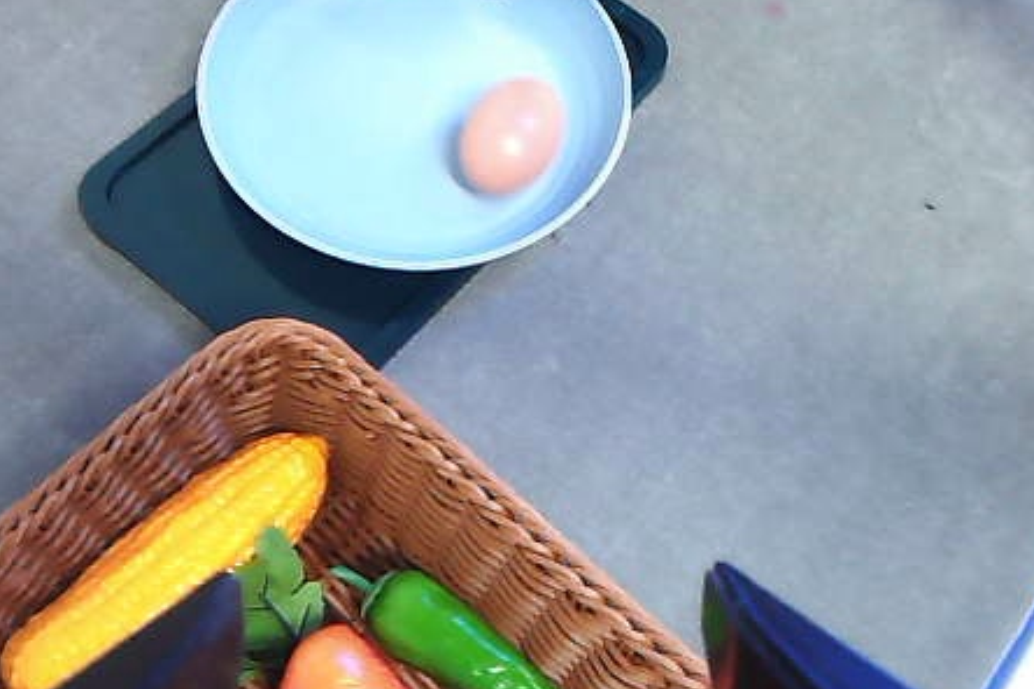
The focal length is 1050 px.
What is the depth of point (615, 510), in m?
0.44
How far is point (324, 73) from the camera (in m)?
0.53
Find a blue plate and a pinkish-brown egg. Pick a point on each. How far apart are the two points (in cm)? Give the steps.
Blue plate: pixel (348, 64), depth ≈ 53.0 cm
Pinkish-brown egg: pixel (513, 131), depth ≈ 48.2 cm
Gap in the image plane ≈ 9.2 cm
Depth gap = 53.0 − 48.2 = 4.8 cm
Straight-line distance = √(gap in the image plane² + depth gap²) = √(9.2² + 4.8²) = 10.4 cm
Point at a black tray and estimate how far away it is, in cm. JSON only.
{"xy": [157, 201], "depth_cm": 49.4}
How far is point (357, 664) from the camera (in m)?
0.37
